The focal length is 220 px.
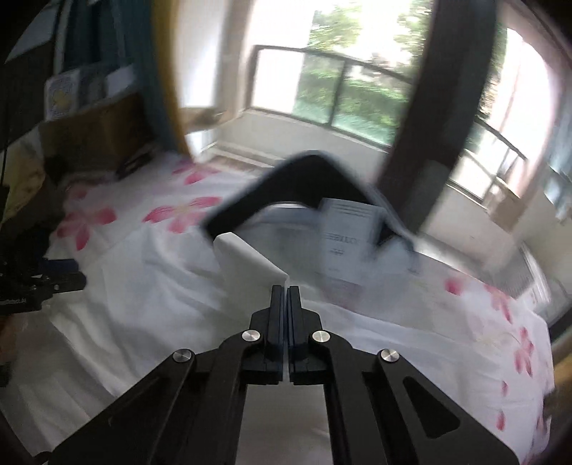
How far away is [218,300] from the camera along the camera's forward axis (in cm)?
20.1

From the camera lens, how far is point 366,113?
54.64 inches

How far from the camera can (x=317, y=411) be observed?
138 millimetres

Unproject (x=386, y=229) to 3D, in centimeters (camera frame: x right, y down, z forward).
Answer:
(11.8, -1.0, 23.7)

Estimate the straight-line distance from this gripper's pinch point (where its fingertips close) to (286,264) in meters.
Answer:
0.102

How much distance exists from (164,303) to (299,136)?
65.61 inches

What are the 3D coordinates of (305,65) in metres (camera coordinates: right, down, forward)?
(0.162, -1.313, 1.308)

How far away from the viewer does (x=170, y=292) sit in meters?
0.192

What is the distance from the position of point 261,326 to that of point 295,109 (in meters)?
1.839

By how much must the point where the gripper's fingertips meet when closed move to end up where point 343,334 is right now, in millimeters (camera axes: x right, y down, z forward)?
(57, 60, 69)

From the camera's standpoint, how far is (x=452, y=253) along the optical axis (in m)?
1.516

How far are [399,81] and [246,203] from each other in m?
1.656

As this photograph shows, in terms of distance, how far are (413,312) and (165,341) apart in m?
0.268

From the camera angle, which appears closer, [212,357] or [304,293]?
[212,357]

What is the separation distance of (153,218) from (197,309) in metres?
0.154

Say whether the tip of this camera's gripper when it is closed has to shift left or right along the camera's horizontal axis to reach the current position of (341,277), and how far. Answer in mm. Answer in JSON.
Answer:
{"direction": "right", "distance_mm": 60}

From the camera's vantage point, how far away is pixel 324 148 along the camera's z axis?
1570 millimetres

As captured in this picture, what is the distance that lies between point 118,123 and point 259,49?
168.0 cm

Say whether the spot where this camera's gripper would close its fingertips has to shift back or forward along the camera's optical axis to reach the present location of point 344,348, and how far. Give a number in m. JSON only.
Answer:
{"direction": "back", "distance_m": 0.061}

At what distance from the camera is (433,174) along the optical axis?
28.1 cm

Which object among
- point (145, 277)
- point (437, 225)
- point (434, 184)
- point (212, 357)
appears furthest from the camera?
point (437, 225)

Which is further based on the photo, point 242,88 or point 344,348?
point 242,88

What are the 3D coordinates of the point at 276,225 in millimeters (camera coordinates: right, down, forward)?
(-9, -14, 243)

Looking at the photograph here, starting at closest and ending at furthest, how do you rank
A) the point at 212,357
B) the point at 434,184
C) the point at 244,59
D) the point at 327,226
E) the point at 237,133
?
the point at 212,357, the point at 327,226, the point at 434,184, the point at 244,59, the point at 237,133

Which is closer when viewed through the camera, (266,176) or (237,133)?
(266,176)

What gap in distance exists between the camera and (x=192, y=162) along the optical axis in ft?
1.229

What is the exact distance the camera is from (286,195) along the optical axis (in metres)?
0.252
